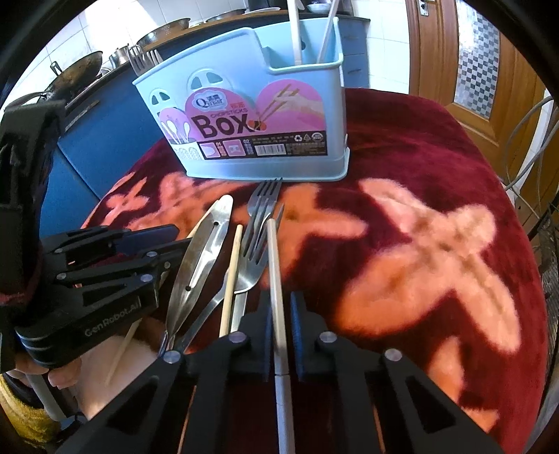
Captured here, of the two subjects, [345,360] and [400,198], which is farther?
[400,198]

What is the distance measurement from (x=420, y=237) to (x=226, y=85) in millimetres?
175

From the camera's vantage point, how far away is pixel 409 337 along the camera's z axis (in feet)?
0.303

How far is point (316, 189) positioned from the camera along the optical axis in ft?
0.564

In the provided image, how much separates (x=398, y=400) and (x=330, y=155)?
0.558ft

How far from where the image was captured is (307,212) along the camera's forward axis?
156mm

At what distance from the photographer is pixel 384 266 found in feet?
0.395

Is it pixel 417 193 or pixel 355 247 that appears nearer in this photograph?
pixel 355 247

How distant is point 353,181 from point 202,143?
14.4 centimetres

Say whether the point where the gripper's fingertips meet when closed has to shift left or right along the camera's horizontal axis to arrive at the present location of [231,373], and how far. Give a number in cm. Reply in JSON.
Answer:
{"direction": "left", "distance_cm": 1.8}

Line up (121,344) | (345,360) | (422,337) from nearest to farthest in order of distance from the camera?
(345,360), (422,337), (121,344)

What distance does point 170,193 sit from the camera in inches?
8.51

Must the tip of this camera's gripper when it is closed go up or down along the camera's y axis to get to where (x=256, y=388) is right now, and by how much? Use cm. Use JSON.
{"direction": "down", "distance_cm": 4.2}

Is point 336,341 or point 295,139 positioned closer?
point 336,341

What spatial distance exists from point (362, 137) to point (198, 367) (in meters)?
0.261

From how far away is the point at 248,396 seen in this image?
93 millimetres

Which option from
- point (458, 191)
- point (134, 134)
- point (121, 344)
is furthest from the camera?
point (134, 134)

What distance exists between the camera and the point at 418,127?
0.708ft

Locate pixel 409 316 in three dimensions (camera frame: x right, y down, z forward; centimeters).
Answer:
(7.2, 4.1, 9.9)

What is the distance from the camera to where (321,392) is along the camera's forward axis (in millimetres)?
89

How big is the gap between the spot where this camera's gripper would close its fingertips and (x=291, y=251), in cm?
3.3

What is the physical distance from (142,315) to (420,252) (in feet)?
0.551

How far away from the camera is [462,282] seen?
10.0cm

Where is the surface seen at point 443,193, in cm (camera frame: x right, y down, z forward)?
(14.6, -4.4, 14.8)

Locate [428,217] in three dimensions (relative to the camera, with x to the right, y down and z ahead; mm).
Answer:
(114, -19, 136)

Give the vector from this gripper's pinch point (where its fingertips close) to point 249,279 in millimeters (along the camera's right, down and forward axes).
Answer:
(-20, -14, 2)

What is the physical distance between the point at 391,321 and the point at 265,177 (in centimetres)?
16.2
